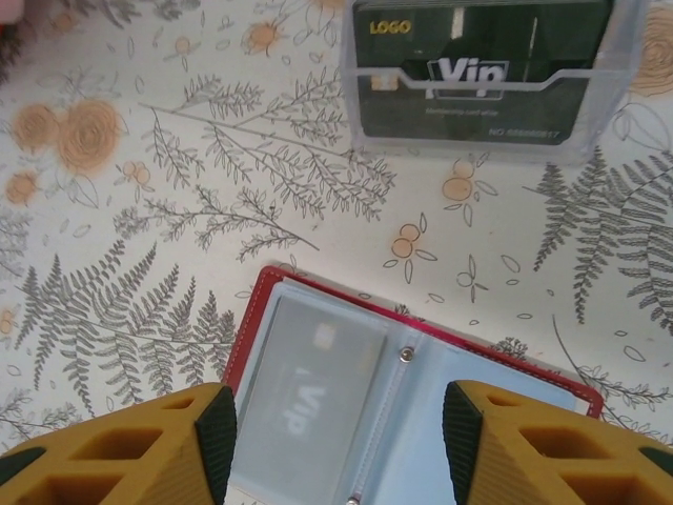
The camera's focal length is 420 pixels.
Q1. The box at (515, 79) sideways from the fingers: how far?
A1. right: 6.8 cm

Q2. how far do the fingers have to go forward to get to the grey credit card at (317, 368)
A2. approximately 7.6 cm

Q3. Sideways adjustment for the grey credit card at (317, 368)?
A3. left: 1.0 cm

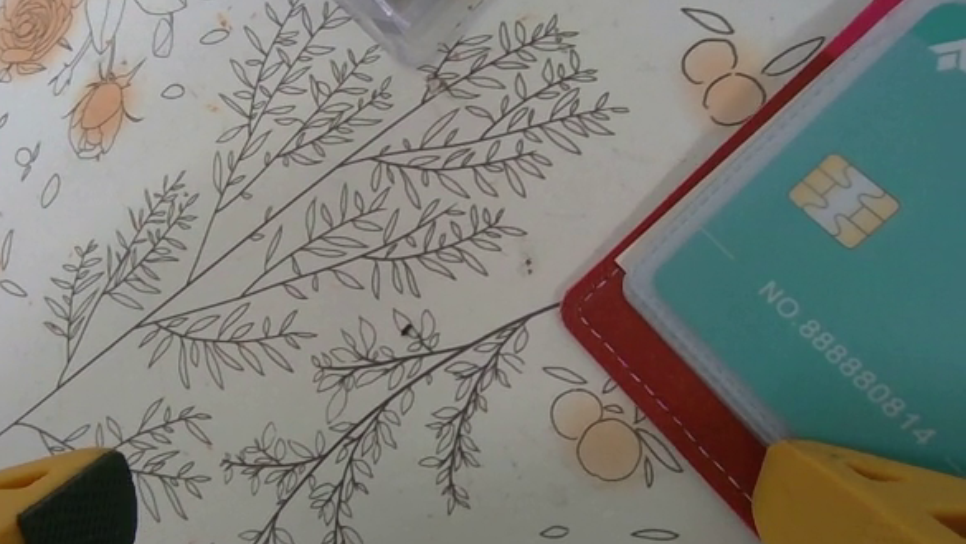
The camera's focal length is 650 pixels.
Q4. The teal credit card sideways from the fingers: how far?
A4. right: 5.2 cm

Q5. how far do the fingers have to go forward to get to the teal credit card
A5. approximately 1.2 cm

